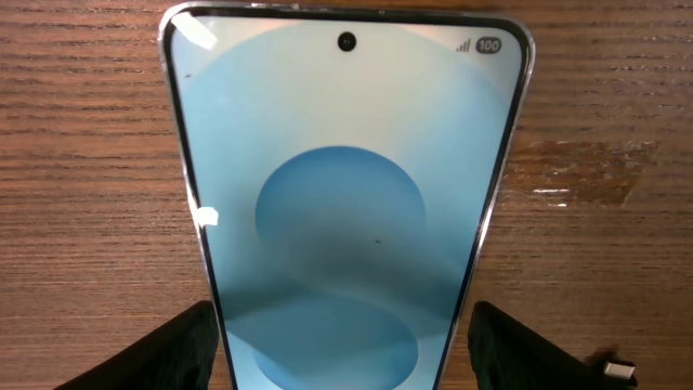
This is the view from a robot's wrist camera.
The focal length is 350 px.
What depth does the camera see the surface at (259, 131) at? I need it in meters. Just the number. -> 0.075
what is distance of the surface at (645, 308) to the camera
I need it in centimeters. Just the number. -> 10.9
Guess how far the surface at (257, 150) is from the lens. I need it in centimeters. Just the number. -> 7.7
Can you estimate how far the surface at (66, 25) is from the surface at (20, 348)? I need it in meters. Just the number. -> 0.115
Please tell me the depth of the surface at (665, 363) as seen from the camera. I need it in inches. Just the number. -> 4.8
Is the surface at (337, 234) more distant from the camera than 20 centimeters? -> Nope
